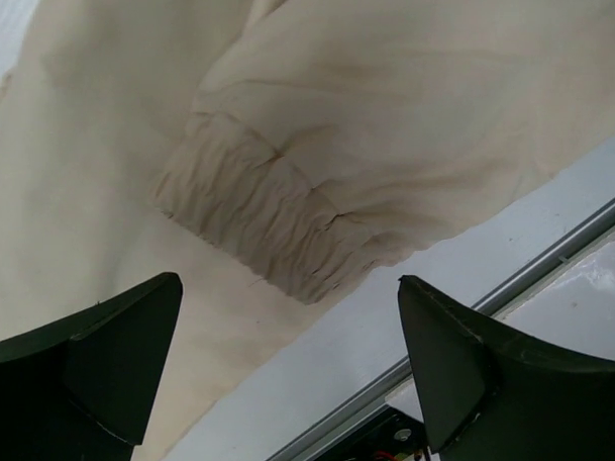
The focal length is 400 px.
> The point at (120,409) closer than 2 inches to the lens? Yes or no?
no
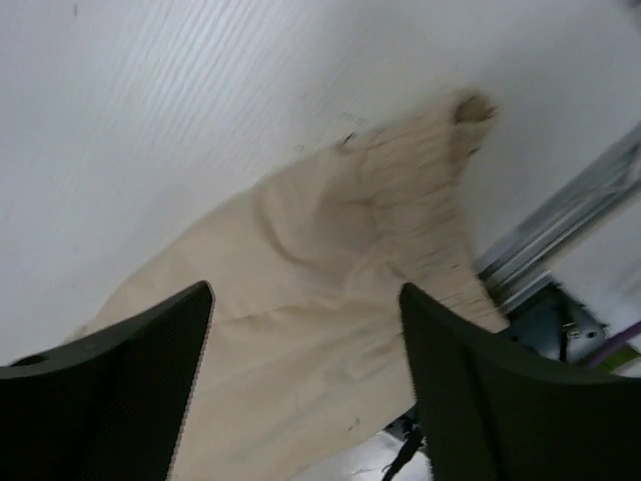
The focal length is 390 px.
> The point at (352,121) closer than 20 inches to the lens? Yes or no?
yes
